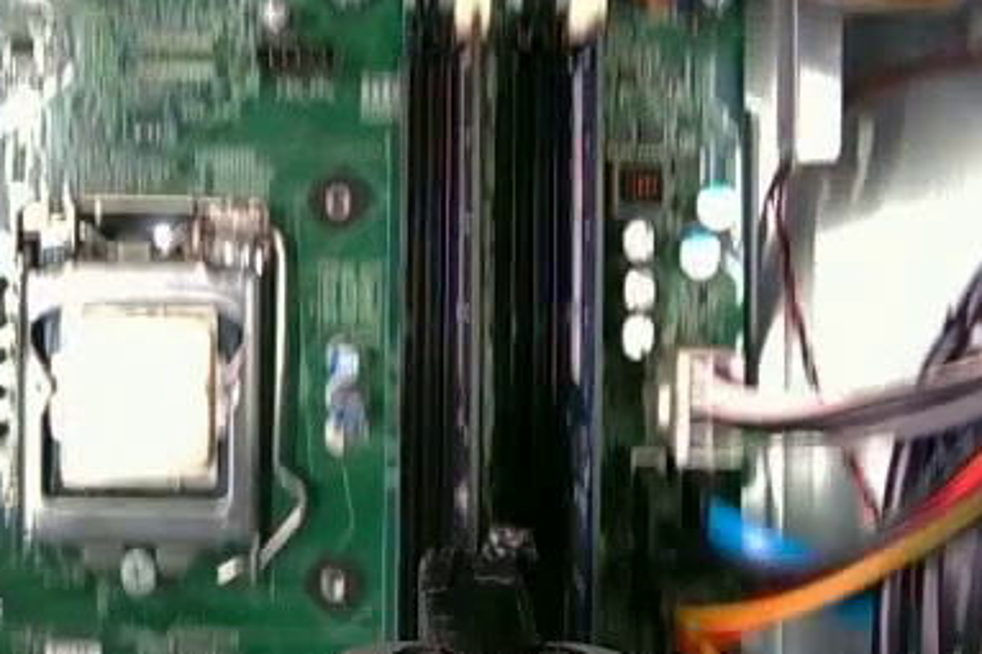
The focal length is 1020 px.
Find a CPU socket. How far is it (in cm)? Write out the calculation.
Position in the image: (142, 365)
Edge pixels: (137, 543), (144, 253)
Span in the image = √((144 - 137)² + (543 - 253)²) = 290 px
Physical span ≈ 5.6 cm
Depth = focal length · physical span / span in the image = 1020 · 5.6 / 290 = 19.7 cm
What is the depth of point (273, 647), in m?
0.20
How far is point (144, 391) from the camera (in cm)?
19.5
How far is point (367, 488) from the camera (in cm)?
19.9
